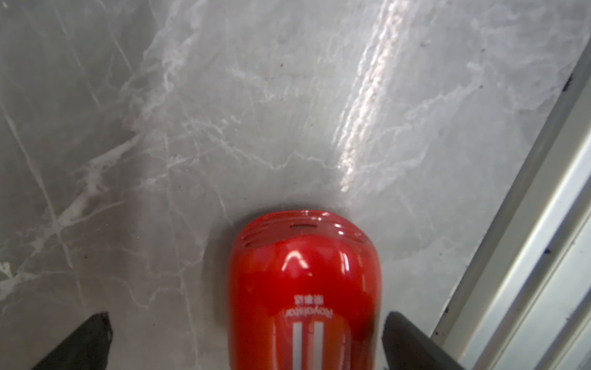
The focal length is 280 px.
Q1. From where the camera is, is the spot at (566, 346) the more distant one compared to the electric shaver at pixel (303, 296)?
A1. yes

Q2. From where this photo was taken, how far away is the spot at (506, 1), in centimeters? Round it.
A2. 10 cm

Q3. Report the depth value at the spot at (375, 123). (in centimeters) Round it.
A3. 11 cm

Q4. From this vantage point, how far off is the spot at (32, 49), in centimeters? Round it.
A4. 8 cm

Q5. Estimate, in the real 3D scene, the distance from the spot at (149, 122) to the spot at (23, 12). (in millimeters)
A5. 52 mm

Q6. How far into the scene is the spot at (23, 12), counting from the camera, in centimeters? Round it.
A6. 8 cm

